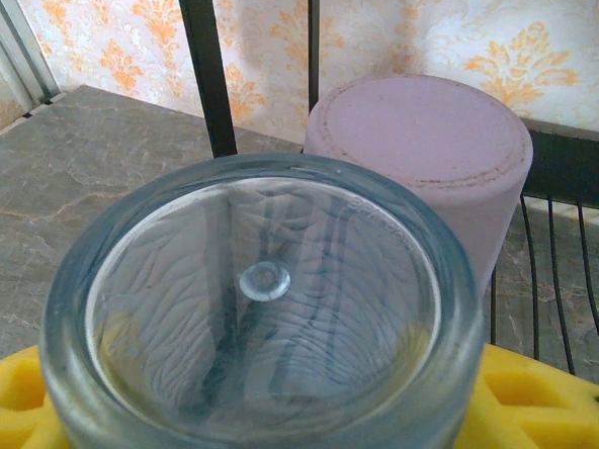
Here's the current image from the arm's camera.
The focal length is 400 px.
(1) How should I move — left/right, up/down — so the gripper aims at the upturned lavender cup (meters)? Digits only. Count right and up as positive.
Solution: (+0.037, +0.040)
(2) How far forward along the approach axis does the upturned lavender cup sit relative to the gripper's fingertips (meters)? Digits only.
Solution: 0.025
